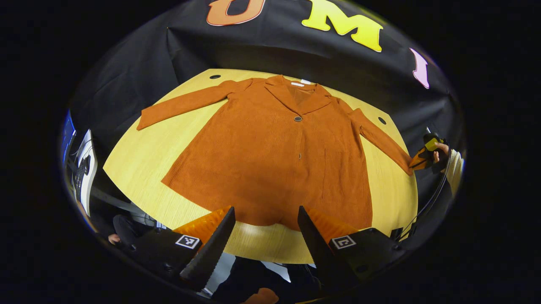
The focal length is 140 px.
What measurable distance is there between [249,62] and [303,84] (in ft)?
0.948

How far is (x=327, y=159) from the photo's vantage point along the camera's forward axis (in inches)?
11.48

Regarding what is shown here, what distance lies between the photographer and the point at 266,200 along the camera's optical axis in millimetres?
227

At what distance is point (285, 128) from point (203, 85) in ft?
1.401

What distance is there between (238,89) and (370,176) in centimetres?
52.3

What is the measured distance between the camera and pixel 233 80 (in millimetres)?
461

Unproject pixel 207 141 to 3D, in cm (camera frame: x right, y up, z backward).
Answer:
(-14.2, 3.4, -28.7)

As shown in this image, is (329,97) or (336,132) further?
(329,97)

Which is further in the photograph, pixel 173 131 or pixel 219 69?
pixel 219 69

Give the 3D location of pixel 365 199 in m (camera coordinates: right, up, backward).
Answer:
(0.223, -0.120, -0.239)

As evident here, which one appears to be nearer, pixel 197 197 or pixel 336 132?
pixel 197 197

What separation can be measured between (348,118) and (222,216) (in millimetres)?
472

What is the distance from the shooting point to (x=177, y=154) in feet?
0.845

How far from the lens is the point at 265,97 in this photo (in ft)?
1.358

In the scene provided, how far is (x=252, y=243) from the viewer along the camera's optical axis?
178 mm

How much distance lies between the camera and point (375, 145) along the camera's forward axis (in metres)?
0.346

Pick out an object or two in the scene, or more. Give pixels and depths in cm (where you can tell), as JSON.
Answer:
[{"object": "tabletop", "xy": [214, 76], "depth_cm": 51.3}, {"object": "yellow wooden table", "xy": [140, 156]}, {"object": "orange button-front jacket", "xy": [275, 156], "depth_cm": 28.1}]

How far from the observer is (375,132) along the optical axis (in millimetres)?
374
